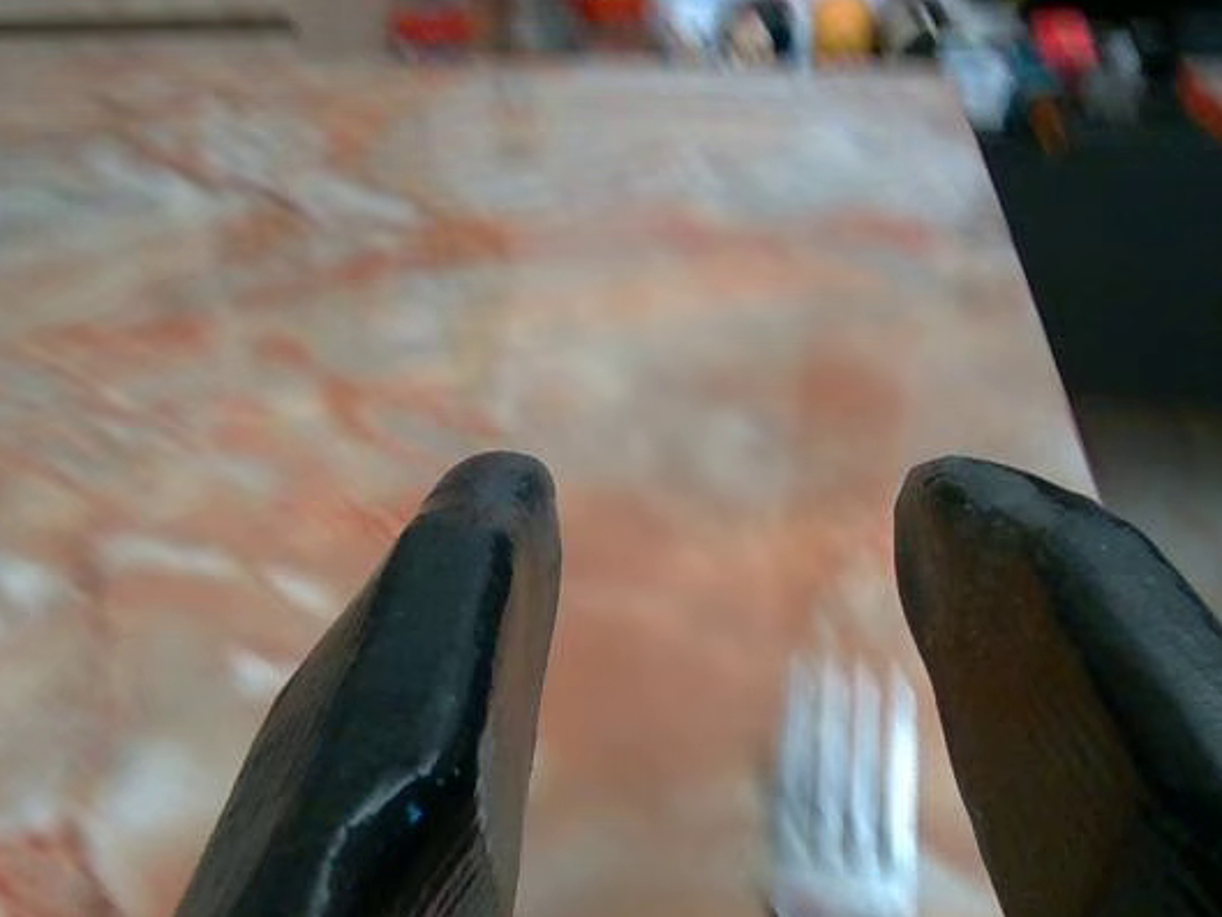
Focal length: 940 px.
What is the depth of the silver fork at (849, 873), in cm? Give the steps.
True span ≈ 2.4 cm
Endpoints: (775, 871), (916, 875)
Apparent span = √((916 - 775)² + (875 - 871)²) = 141 px
Distance from the camera = focal length × true span / apparent span = 940 × 2.4 / 141 = 16.0 cm
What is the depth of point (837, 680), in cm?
20.0
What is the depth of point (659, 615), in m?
0.220
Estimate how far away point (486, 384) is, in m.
0.321
